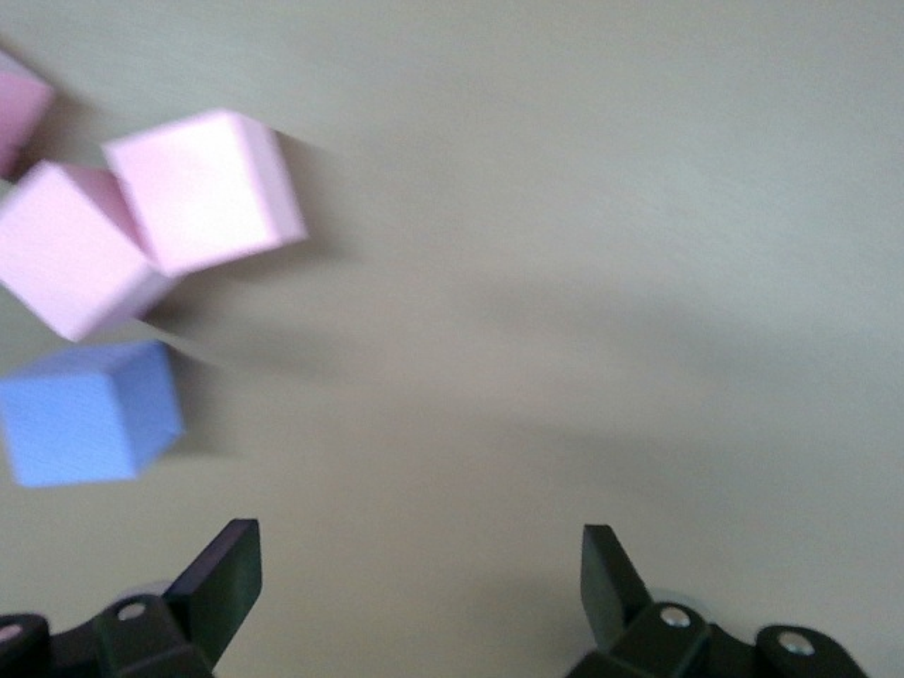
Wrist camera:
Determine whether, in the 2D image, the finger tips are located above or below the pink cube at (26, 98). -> In the 2D image, the finger tips are below the pink cube at (26, 98).
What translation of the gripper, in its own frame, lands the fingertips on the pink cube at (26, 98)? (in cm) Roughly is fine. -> Move the gripper 21 centimeters left, 18 centimeters up and 13 centimeters forward.
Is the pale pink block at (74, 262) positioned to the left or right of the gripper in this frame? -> For the pale pink block at (74, 262), it's left.
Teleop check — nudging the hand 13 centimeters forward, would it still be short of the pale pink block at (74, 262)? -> No.
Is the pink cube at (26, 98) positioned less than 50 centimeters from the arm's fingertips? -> Yes.
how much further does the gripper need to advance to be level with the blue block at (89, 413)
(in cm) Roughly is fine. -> 11 centimeters ahead.
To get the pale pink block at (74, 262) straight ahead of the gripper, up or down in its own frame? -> The gripper should go up.
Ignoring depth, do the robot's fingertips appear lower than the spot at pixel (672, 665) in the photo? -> No.
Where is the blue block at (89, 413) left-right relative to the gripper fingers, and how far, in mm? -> Close to 175 millimeters left.
